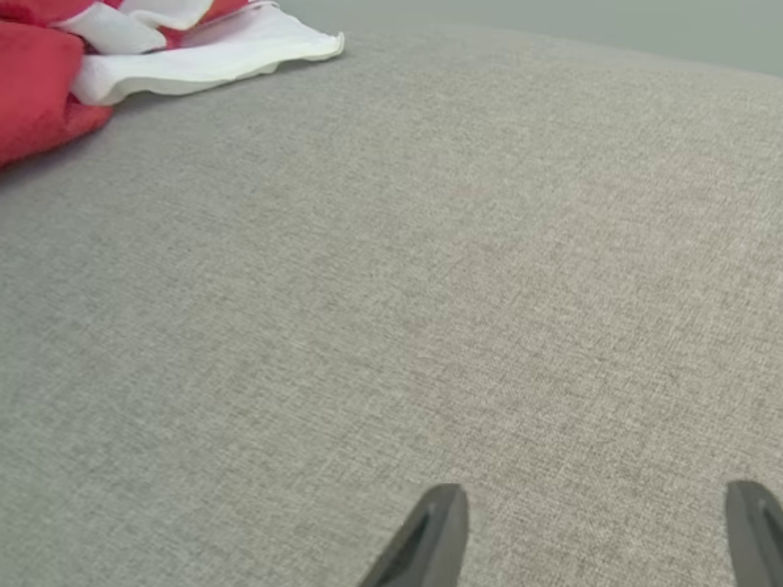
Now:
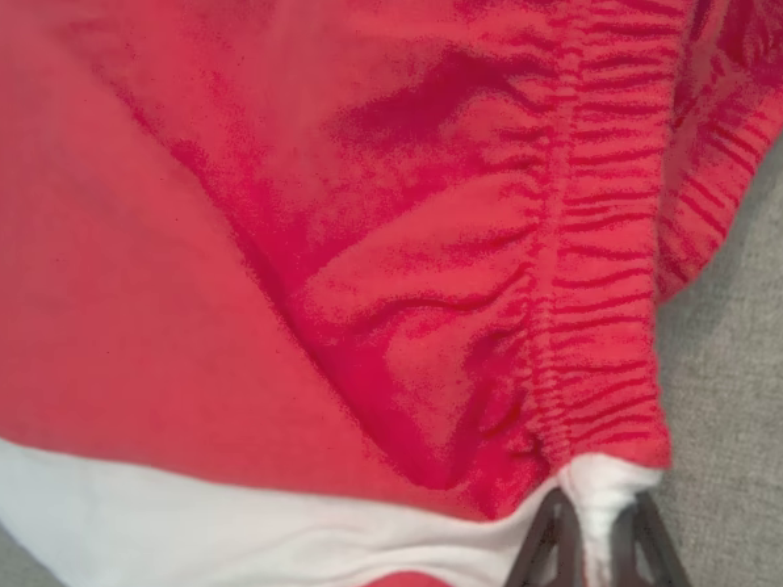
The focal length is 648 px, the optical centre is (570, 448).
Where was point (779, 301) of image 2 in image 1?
out of view
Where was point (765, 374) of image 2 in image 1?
out of view
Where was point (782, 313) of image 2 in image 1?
out of view
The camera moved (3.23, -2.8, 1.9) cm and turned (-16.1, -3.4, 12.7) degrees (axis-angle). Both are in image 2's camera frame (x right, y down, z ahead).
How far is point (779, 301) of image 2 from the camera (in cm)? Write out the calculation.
Match in image 1: out of view, so can't triangulate
Depth by eye ≈ 13.4 cm
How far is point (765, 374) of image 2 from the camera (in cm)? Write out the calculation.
Match in image 1: out of view, so can't triangulate
Depth by eye ≈ 13.0 cm
